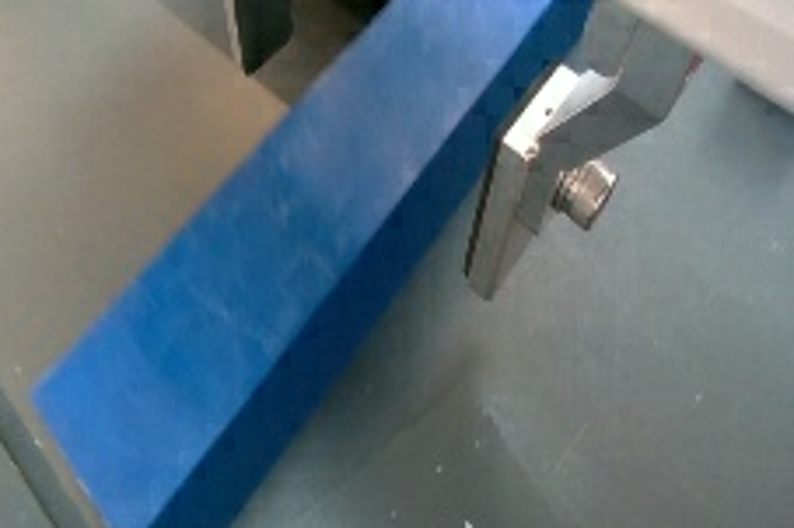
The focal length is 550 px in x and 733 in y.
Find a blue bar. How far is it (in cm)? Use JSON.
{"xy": [169, 410], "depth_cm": 11.4}
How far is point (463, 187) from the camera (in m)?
0.171
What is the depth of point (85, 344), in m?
0.122
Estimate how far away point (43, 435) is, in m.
0.152
